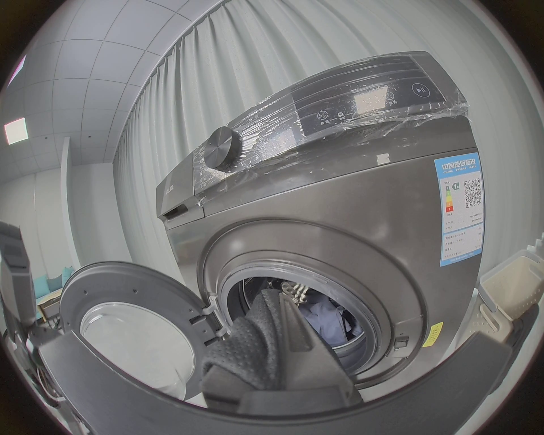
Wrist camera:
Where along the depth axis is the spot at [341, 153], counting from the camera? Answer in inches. I'd estimate 5.0 in.
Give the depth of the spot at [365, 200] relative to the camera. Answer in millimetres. The spot at [365, 200] sits about 128 mm away.
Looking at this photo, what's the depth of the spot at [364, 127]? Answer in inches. Roughly 4.2 in.
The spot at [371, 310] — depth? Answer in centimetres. About 15.1 cm.
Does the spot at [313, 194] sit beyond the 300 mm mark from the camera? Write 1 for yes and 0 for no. 0
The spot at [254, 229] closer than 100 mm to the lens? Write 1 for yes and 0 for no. 0
